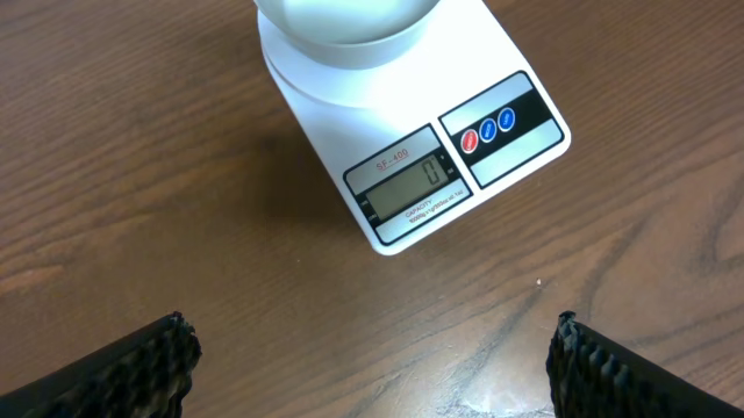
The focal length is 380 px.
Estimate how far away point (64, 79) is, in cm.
28.9
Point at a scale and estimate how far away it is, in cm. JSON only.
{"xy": [433, 127], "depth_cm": 24.6}
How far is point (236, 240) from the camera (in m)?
0.261
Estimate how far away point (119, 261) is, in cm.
26.3
